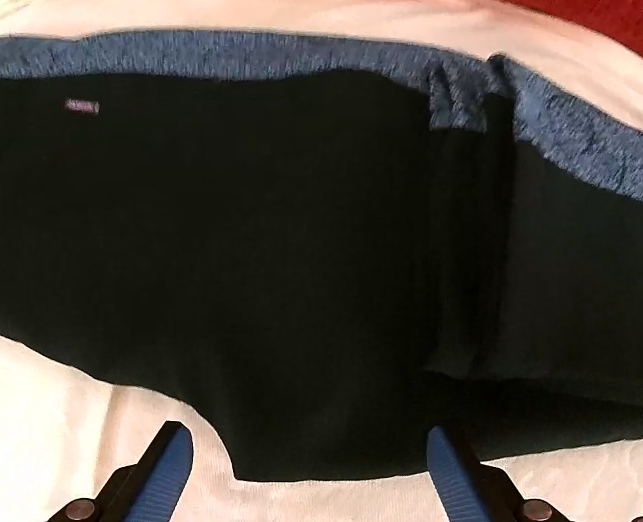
From the camera, how far is the blue-grey patterned waistband at pixel (x=199, y=59)? Tell me briefly. It may not be in the frame, in which case answer "not visible". Its depth is about 19.6cm.
How far is the surface at (x=216, y=496) to the surface at (x=365, y=292)? Tell me briefly. Roughly 9.9cm in a straight line.
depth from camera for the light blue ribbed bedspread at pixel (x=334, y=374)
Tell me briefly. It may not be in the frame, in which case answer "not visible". not visible
